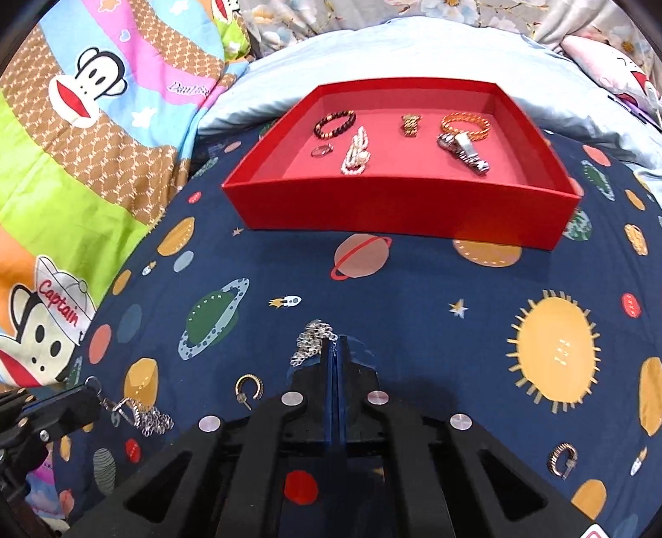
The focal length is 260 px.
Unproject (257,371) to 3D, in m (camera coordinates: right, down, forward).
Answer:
(-0.043, 0.060, 0.144)

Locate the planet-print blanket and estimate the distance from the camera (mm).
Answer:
[419,285], 150 mm

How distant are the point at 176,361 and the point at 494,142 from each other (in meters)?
0.36

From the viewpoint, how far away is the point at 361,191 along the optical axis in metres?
0.15

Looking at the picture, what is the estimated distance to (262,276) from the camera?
0.18 meters

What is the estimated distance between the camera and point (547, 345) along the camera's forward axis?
0.11 metres

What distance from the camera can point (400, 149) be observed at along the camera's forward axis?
9.43 inches

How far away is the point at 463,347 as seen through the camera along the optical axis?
122 millimetres

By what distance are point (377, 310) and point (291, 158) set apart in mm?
198

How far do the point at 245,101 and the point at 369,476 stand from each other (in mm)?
516

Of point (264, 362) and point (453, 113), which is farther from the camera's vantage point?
point (453, 113)

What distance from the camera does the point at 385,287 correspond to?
0.15m

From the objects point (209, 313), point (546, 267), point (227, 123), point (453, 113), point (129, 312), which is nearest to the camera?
point (546, 267)

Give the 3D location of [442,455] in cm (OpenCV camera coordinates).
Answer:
(3.2, 5.3, 5.7)

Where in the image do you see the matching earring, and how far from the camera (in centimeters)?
(137, 415), 14.0 centimeters

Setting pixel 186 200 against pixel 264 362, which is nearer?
pixel 264 362

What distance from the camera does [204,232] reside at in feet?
0.78

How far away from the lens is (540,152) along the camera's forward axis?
0.472 ft

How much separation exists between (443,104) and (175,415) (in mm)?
425
